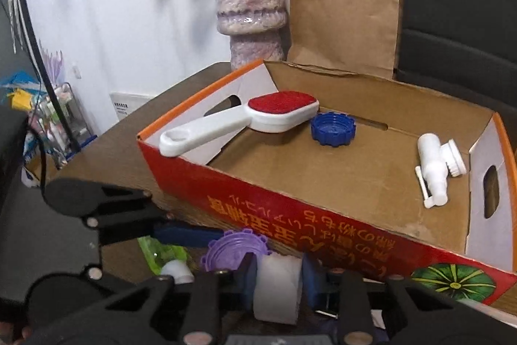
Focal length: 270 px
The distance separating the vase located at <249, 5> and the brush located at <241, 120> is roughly 10.9 inches.
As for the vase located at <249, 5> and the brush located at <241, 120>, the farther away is the vase.
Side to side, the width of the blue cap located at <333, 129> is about 2.1 inches.
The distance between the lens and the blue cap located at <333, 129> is 12.3 inches.
